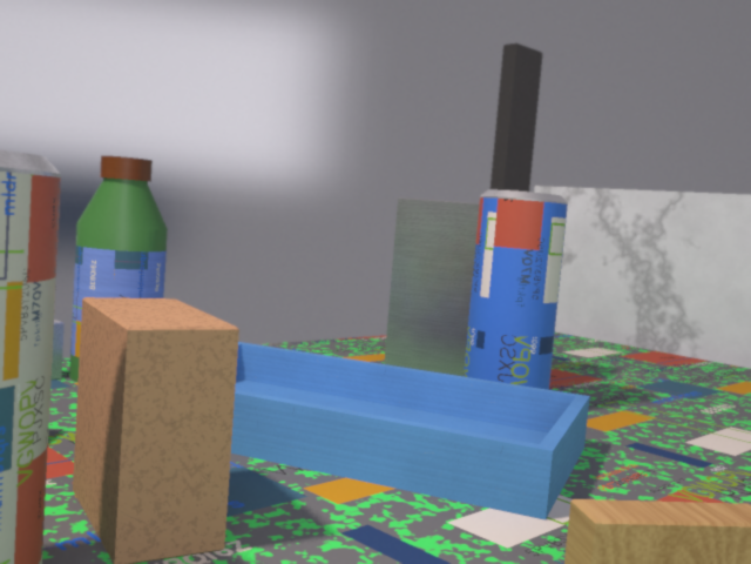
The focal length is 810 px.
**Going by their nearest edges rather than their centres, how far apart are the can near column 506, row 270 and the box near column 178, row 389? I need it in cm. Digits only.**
22

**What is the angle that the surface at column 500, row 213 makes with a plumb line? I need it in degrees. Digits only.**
0

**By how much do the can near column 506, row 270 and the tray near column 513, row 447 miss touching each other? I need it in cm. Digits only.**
4

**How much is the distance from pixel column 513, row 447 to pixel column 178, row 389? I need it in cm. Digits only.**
14

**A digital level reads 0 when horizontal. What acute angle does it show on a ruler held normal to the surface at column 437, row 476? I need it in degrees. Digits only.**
0

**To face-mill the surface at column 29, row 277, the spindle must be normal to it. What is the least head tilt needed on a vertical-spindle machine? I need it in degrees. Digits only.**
90

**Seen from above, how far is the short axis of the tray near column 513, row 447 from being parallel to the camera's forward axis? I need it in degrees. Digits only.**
22

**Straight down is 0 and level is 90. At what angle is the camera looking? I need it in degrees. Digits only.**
85

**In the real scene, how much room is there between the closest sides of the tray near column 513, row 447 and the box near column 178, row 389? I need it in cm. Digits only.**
5

